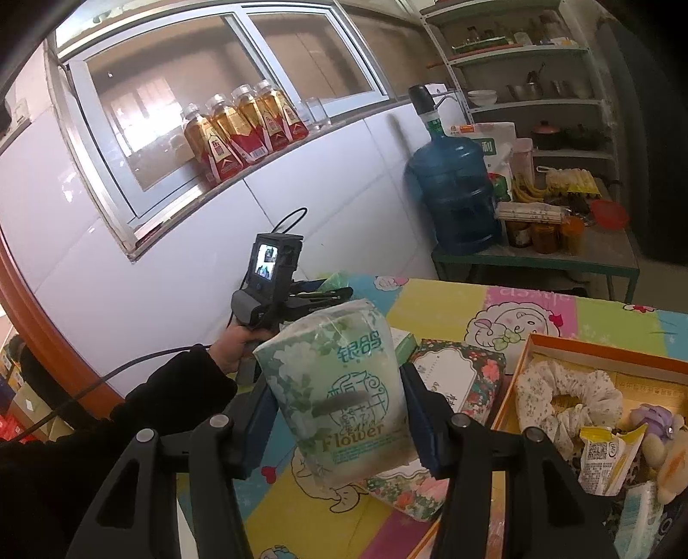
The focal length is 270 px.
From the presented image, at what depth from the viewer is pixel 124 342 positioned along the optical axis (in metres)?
0.34

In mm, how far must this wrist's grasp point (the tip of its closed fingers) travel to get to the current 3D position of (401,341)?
112

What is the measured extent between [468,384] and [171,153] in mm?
651

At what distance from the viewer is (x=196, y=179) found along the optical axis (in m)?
0.46

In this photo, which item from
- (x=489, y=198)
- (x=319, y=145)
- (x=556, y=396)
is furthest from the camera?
(x=489, y=198)

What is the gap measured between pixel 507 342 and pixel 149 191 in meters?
0.65

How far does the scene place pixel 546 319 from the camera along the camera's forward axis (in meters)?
0.23

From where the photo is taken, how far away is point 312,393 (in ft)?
0.31

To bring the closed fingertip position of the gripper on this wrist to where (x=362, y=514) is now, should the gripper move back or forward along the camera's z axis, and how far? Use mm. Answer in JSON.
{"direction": "forward", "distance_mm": 45}

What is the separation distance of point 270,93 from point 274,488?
73.0 cm

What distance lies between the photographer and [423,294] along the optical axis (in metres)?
0.36

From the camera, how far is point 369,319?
0.10 m

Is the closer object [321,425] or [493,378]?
[321,425]

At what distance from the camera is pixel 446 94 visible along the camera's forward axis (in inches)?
41.70

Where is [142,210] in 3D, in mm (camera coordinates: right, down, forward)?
(-397, -181, 394)

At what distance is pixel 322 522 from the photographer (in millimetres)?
179

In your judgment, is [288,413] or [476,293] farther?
[476,293]

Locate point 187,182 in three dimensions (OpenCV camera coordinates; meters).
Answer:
(-0.327, -0.251, 0.450)

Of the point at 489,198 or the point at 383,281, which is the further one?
the point at 489,198

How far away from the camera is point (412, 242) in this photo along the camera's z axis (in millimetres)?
879

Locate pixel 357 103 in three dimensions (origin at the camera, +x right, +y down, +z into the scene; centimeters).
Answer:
(5.7, -71.3, 76.0)

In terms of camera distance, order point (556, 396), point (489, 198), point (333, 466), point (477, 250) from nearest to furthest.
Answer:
point (333, 466) < point (556, 396) < point (489, 198) < point (477, 250)

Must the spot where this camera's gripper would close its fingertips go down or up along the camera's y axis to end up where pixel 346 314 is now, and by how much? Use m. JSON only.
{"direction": "up", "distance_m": 0.032}

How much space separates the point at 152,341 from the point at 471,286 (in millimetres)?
521

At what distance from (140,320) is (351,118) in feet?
2.43

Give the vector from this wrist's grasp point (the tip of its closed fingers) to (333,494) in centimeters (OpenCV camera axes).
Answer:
(-0.9, 14.6, 7.1)

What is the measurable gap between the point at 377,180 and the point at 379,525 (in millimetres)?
800
